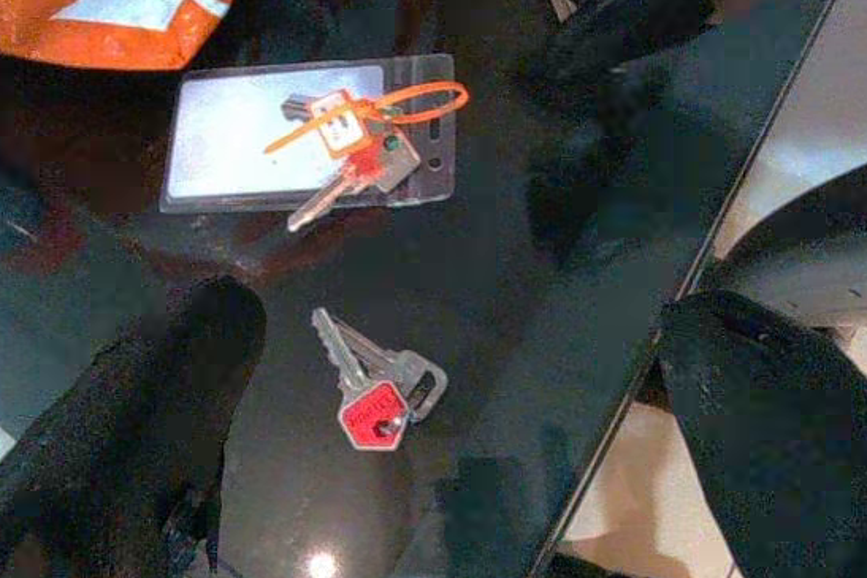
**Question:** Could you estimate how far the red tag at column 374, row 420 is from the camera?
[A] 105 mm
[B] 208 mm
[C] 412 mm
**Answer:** B

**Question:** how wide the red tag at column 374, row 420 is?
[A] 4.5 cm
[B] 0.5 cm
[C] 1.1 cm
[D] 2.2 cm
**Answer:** D

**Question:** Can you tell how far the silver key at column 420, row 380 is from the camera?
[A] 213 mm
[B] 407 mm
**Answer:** A

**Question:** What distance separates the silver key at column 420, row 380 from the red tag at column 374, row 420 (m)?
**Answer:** 0.020 m

